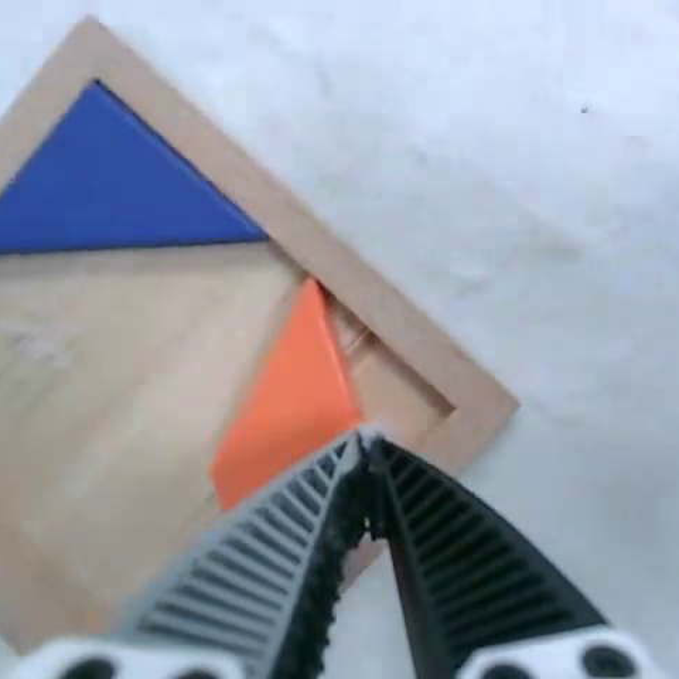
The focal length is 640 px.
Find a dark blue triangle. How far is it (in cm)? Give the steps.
Location: (109, 186)
Edges: (105, 86), (113, 248)
Apparent span = √((113 - 105)² + (248 - 86)²) = 162 px
Actual span ≈ 3.5 cm
Depth = focal length × actual span / apparent span = 640 × 3.5 / 162 = 13.8 cm
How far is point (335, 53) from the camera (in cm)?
13.7
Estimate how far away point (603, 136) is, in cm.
13.6
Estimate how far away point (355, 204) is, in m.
0.140
